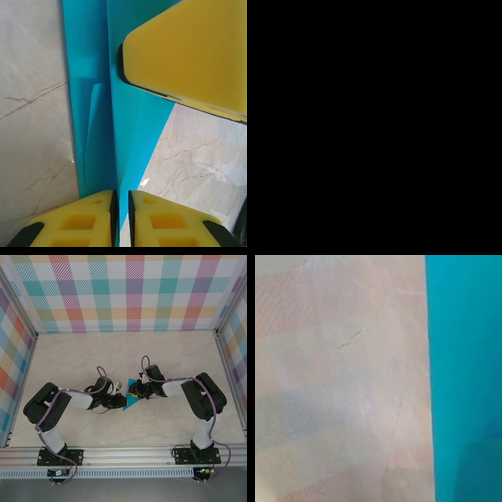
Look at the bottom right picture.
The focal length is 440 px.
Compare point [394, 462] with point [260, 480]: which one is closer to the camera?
Point [394, 462]
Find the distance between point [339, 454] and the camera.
6.0 inches
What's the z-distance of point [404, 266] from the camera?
3.8 inches
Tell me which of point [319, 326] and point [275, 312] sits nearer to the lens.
Point [319, 326]
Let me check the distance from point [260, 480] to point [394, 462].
6.5 inches
